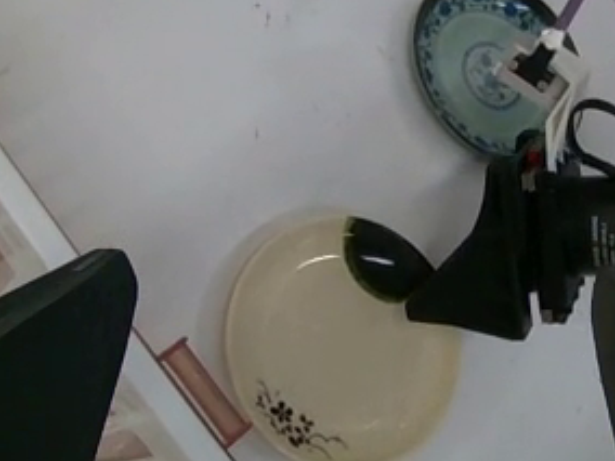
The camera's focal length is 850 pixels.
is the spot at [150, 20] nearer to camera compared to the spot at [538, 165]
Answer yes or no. No.
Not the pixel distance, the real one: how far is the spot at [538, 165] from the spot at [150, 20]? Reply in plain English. Best guess: 252 millimeters.
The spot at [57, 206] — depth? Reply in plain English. 479 millimeters from the camera.
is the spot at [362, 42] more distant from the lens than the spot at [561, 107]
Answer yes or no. Yes.
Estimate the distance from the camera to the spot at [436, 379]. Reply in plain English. 539 millimeters or so.
